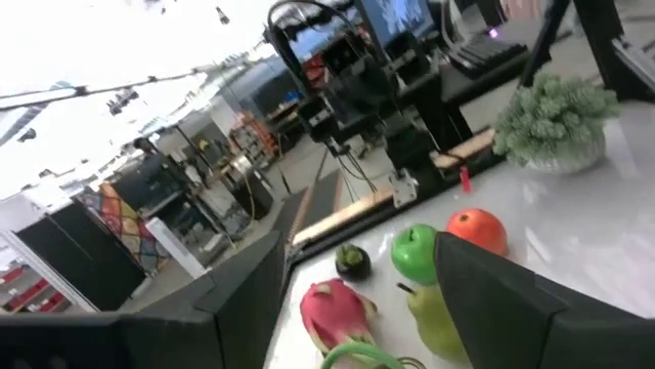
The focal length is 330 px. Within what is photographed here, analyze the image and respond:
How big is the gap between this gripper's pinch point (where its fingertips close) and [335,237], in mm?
647

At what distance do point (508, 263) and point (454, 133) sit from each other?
1069 mm

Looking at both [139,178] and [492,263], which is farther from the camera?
[139,178]

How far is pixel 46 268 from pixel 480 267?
5260 mm

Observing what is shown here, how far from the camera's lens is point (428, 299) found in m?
0.36

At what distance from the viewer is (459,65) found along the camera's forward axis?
1100 millimetres

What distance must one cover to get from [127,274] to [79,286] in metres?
0.55

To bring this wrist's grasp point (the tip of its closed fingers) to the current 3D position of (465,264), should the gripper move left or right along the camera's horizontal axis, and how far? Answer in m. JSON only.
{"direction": "right", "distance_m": 0.025}

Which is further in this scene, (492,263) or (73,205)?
(73,205)

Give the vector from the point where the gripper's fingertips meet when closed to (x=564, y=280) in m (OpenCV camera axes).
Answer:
(0.246, 0.082, 0.250)

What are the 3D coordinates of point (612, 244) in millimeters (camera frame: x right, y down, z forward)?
(310, 62, 360)

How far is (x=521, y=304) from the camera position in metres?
0.07

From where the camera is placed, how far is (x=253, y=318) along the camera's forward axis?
74 millimetres

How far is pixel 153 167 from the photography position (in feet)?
12.56

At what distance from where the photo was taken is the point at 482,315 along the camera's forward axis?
78 millimetres

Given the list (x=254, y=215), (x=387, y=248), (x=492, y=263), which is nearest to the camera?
(x=492, y=263)

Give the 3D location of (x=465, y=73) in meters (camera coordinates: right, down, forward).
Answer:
(0.419, -0.355, 1.026)

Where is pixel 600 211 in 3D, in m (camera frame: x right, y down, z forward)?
(0.332, 0.030, 0.404)

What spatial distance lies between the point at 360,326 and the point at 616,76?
571mm

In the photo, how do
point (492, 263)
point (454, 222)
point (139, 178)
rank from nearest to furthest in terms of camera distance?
point (492, 263), point (454, 222), point (139, 178)

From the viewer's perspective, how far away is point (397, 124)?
634mm

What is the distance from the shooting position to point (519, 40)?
92.1 centimetres

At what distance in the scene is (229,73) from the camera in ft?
16.80

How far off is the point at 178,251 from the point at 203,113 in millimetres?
2269

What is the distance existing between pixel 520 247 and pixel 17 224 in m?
5.30

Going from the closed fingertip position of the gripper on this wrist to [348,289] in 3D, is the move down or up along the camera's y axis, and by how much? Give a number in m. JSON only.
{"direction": "down", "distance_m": 0.123}

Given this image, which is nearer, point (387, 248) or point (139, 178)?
point (387, 248)
